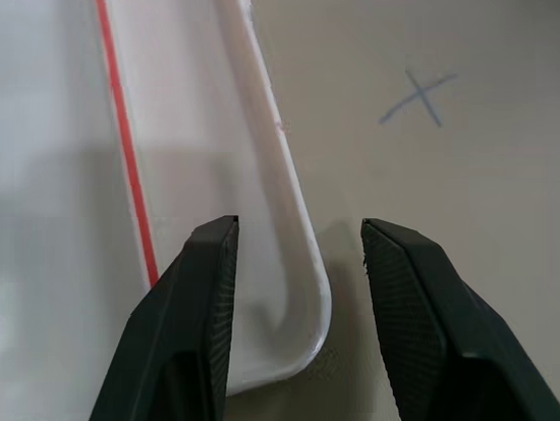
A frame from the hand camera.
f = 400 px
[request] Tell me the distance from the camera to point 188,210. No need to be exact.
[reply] About 12 cm
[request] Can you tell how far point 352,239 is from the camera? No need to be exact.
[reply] About 10 cm
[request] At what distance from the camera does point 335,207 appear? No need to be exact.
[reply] About 11 cm
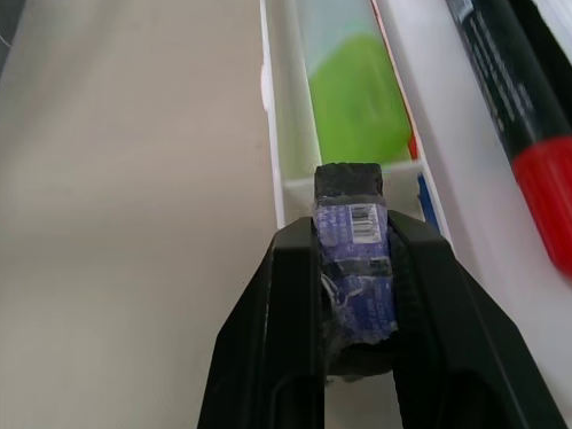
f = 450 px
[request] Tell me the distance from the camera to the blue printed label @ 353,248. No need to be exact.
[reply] About 8 cm
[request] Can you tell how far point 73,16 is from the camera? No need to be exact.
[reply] About 22 cm
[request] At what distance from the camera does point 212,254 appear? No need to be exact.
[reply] About 14 cm
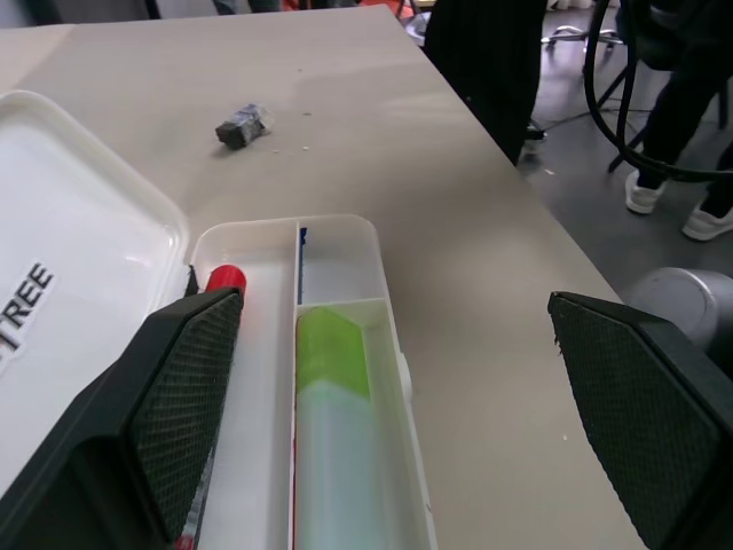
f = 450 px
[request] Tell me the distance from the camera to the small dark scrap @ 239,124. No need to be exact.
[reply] About 32 cm
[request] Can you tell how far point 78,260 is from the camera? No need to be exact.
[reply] About 16 cm
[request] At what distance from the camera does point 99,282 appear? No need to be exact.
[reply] About 16 cm
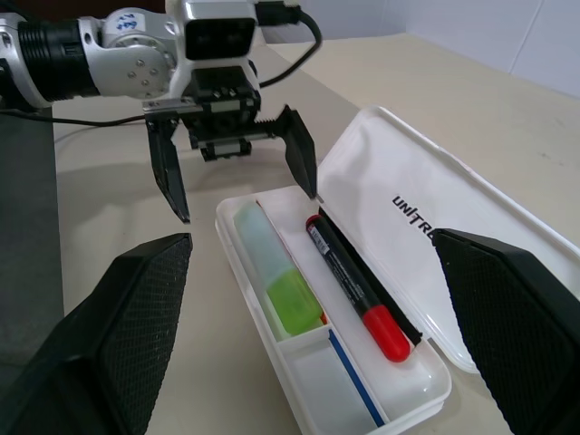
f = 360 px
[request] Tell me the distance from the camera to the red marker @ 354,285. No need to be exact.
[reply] About 24 cm
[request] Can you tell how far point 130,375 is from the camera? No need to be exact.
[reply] About 6 cm
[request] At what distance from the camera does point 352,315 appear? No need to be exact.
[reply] About 24 cm
